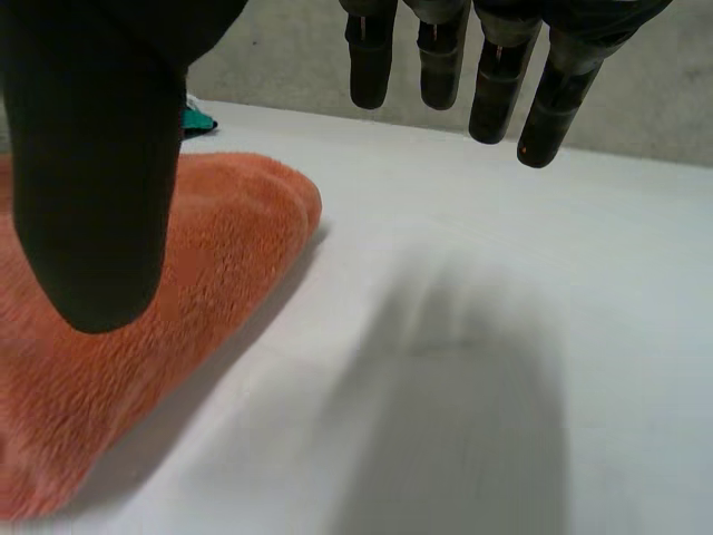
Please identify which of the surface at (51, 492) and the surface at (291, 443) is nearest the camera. The surface at (51, 492)
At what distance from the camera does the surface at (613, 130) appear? 0.579 m
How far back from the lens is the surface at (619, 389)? 0.193 m
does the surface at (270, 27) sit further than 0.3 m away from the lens Yes
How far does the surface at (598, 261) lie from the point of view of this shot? 0.298 m
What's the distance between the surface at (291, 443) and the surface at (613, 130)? 0.608 m
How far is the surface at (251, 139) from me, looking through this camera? 0.533 m
